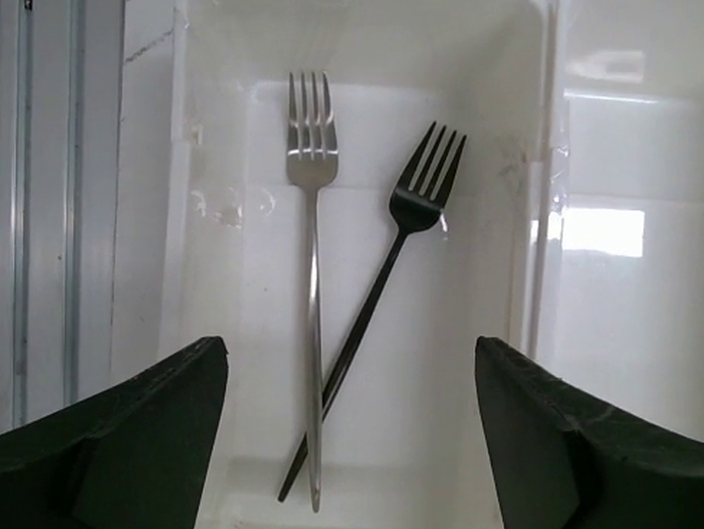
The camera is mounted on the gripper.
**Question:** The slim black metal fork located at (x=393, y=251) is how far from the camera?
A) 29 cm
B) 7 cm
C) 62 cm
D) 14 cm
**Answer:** A

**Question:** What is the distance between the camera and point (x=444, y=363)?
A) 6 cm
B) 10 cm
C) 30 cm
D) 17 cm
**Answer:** C

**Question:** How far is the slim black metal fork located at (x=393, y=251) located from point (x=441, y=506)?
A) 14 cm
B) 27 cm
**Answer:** A

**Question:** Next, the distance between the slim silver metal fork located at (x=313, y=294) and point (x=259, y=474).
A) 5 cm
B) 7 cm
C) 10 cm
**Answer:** C

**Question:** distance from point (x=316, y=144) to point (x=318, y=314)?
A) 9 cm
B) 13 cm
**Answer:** A

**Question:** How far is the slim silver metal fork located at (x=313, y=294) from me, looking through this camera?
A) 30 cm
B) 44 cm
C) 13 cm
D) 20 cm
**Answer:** A

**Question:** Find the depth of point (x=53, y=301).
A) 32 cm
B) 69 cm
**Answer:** A

